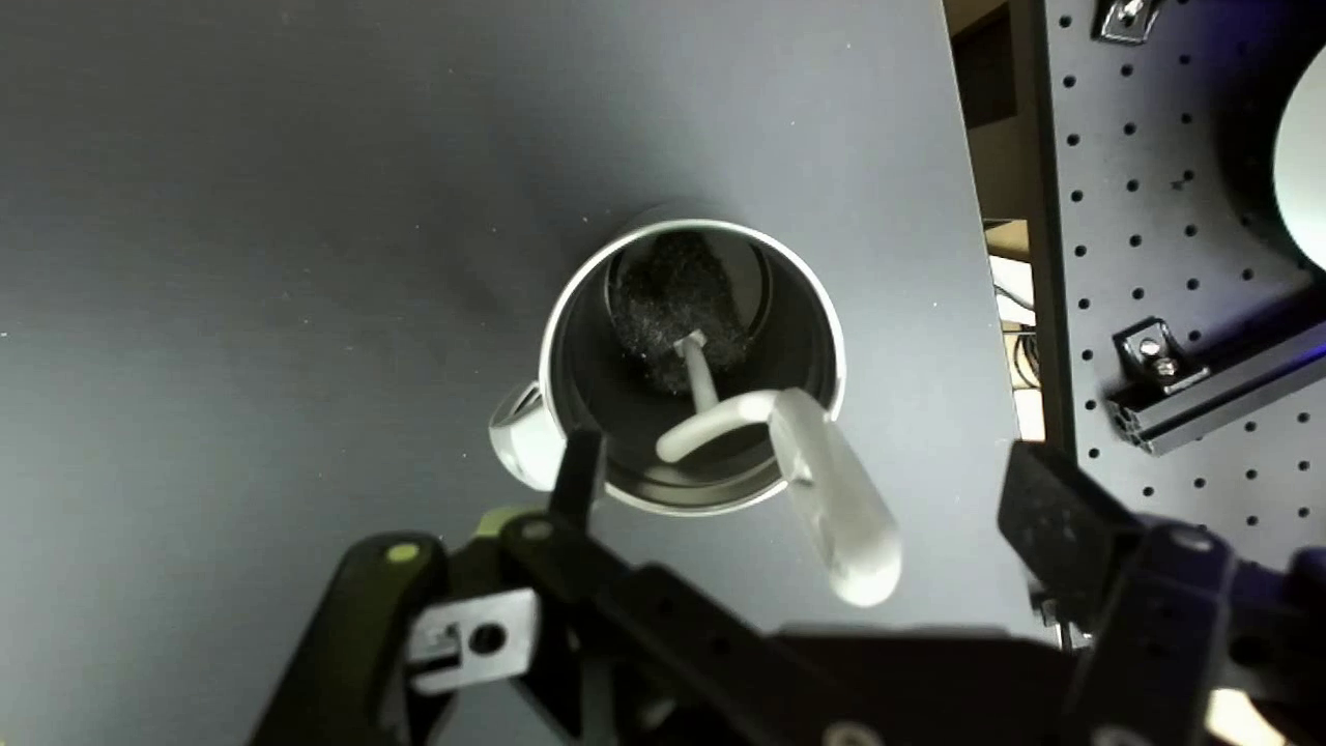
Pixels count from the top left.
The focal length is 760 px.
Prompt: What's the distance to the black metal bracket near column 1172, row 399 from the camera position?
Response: 41.3 centimetres.

